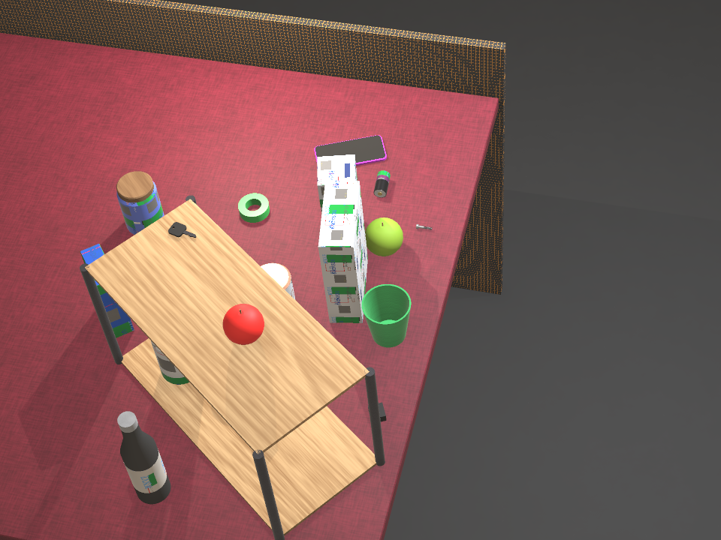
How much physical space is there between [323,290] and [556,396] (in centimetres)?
86.2

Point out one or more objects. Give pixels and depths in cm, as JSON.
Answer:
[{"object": "battery", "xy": [381, 184], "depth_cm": 278.5}, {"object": "phone", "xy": [356, 146], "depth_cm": 287.5}]

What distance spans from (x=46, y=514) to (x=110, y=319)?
377mm

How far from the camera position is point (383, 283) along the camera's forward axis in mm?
2668

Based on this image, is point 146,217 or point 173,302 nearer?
point 173,302

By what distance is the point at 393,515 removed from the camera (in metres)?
3.140

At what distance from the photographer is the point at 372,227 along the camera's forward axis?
267.0 centimetres

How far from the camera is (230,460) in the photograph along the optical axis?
245.0 cm

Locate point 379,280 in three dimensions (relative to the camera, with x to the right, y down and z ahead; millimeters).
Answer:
(36, 19, 2674)

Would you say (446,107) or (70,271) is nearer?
(70,271)

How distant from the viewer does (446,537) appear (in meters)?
3.098

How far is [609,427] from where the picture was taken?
3.236 meters

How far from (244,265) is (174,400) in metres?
0.332

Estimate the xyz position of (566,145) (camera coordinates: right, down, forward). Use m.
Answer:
(0.552, -0.333, 3.770)

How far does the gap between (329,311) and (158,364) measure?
1.066 feet

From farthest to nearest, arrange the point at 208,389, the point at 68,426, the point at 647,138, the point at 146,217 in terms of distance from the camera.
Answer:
the point at 647,138 > the point at 146,217 > the point at 68,426 > the point at 208,389

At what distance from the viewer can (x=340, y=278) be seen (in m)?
2.509

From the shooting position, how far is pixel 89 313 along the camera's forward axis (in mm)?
2674
